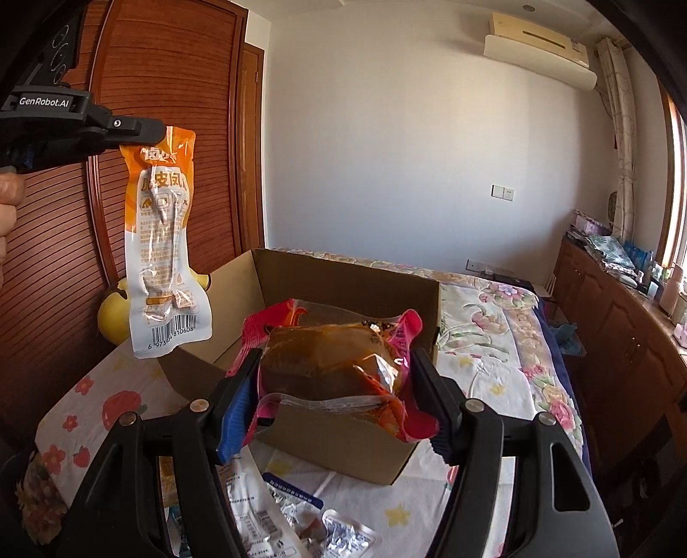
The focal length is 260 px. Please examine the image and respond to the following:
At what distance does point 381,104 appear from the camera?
1.405 m

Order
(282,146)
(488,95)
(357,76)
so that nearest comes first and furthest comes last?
(488,95)
(357,76)
(282,146)

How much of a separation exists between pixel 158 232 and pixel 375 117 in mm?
1758

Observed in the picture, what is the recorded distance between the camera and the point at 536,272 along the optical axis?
4.902 feet

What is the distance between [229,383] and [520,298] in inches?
47.57

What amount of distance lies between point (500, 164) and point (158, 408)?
74.17 inches

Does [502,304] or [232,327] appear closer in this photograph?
[232,327]

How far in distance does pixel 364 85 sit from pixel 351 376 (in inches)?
74.33

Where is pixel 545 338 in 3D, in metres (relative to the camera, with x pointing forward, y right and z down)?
(0.725, 0.752, 0.184)

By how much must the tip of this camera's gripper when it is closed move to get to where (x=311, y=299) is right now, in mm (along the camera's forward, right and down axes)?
(256, -40, -18)

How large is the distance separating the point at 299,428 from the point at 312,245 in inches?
77.33

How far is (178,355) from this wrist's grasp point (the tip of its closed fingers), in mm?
159

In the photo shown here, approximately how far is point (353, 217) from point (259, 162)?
0.850 metres

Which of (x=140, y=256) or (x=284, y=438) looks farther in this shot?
(x=284, y=438)

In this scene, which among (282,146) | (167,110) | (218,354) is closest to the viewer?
(218,354)

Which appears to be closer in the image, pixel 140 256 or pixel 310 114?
pixel 140 256

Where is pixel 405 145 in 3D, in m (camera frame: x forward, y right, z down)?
(1.488, 0.439, -0.913)

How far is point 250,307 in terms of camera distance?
0.392m

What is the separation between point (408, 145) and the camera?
4.877 ft

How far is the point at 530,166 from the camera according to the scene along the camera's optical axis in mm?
1221

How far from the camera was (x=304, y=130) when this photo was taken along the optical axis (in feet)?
5.453

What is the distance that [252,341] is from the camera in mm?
114

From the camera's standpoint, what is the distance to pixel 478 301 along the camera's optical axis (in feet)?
3.087

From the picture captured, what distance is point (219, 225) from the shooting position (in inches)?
39.78

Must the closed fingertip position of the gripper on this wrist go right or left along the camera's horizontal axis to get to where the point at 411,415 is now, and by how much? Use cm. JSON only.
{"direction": "right", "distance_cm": 2.4}

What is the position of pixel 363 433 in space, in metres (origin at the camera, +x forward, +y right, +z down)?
(0.150, 0.016, 0.094)

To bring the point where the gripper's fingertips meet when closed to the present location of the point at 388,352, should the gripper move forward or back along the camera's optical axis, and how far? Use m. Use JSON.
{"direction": "back", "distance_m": 0.039}
